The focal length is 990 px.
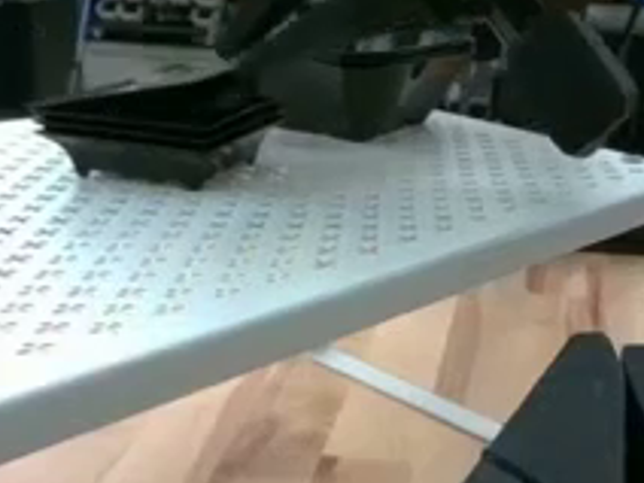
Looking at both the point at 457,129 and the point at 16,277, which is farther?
the point at 457,129

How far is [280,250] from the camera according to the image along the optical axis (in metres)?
0.311

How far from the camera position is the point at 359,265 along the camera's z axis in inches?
11.78

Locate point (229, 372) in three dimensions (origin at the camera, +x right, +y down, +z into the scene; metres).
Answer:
(-0.022, 0.033, 0.260)

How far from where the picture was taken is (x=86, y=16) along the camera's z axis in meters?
4.153

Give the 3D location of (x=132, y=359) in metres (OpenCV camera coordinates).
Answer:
(-0.042, 0.027, 0.242)

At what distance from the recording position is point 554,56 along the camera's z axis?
0.974 ft

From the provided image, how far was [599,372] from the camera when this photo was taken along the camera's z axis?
9.3 cm

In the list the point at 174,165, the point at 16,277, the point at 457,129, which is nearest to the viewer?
the point at 16,277

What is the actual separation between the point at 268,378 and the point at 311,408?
0.045m

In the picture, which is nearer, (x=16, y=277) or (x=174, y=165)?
(x=16, y=277)

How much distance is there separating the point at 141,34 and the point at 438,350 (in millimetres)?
3786

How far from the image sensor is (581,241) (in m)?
0.351

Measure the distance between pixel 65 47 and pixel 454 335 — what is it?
3.499 meters

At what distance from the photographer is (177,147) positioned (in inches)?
14.61

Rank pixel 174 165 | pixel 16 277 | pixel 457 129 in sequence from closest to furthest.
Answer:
pixel 16 277, pixel 174 165, pixel 457 129

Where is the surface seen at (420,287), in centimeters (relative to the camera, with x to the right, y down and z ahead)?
(3.1, 1.4, 30.2)

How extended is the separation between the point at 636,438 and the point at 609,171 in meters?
0.338

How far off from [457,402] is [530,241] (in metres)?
0.237

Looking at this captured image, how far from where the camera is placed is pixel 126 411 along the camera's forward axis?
0.242 meters

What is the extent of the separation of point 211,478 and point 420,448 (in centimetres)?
10.3

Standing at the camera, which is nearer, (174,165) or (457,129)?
(174,165)

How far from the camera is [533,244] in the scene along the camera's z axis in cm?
33.5
